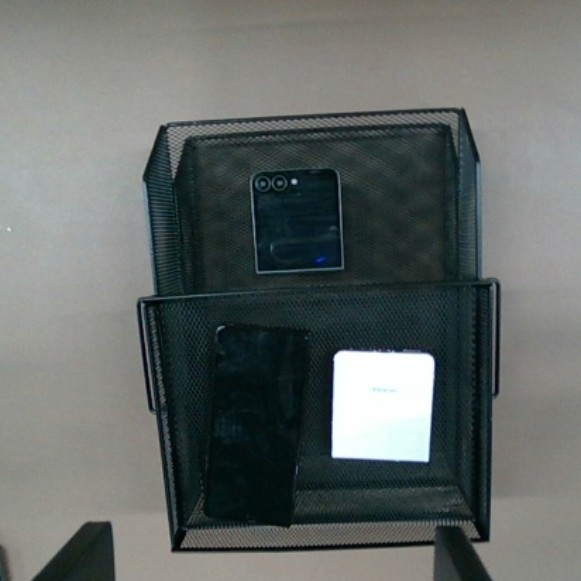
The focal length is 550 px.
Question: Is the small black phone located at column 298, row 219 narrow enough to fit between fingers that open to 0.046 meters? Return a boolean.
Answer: False

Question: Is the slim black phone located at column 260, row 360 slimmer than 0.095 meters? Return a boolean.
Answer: True

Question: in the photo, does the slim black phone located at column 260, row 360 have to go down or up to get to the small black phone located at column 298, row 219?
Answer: up

